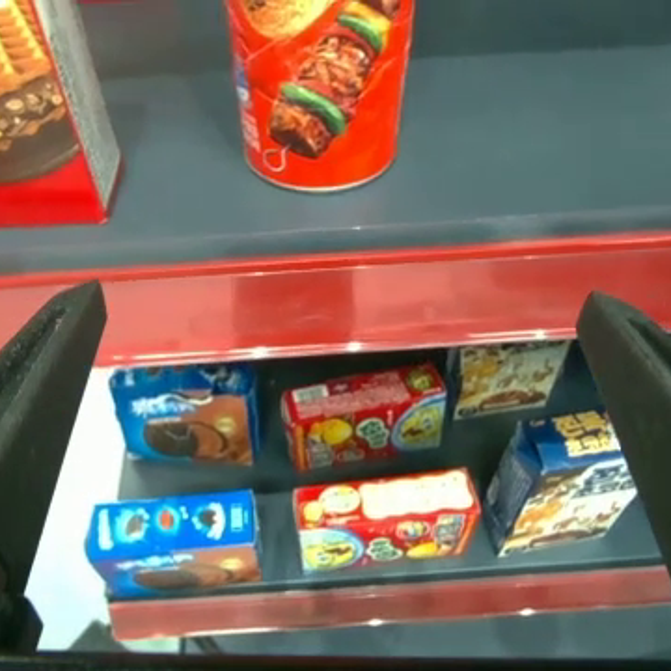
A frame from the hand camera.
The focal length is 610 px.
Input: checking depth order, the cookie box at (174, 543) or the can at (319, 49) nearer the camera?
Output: The can
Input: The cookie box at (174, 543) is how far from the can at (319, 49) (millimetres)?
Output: 379 millimetres
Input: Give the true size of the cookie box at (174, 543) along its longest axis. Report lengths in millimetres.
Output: 131 millimetres
